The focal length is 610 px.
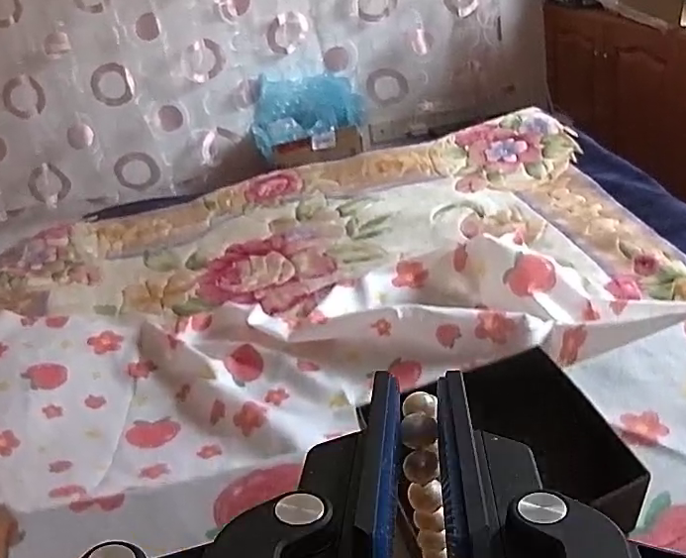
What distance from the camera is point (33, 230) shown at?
2.02 m

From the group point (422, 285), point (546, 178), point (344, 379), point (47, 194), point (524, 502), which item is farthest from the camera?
point (47, 194)

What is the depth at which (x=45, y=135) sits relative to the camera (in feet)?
6.14

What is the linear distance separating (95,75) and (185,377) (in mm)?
1368

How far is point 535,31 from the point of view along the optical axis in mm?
2115

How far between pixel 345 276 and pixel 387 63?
4.027 ft

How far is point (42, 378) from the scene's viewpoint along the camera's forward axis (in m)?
0.89

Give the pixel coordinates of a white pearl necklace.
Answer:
(433, 516)

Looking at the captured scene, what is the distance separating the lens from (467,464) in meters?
0.09

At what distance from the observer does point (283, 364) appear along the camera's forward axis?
0.90m

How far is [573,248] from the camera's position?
3.458 ft

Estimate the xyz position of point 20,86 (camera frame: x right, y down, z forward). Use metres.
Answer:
(-1.103, -0.614, 1.769)

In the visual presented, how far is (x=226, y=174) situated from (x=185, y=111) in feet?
0.90

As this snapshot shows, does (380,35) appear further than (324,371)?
Yes

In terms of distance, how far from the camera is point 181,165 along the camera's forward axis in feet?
6.78

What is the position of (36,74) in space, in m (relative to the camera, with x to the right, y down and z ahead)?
(-1.042, -0.650, 1.765)

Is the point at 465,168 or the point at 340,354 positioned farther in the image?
the point at 465,168

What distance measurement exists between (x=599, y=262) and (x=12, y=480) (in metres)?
0.98
